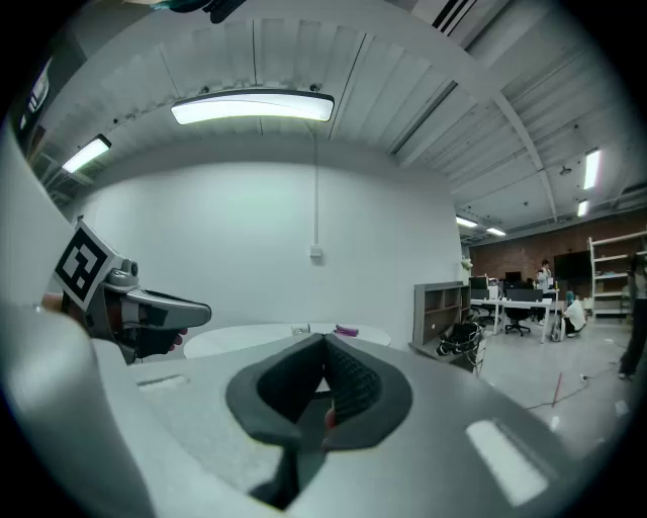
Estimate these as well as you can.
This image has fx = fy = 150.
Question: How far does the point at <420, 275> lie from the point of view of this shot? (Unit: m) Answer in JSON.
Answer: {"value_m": 1.480}

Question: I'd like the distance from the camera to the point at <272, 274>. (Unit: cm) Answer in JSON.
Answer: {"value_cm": 119.8}

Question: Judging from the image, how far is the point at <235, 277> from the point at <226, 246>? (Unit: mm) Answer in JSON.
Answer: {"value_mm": 273}

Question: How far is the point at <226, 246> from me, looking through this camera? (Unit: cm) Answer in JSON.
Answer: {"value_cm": 114.9}

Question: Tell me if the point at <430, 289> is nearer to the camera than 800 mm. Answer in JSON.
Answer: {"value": false}

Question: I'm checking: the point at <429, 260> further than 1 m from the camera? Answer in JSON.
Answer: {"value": true}

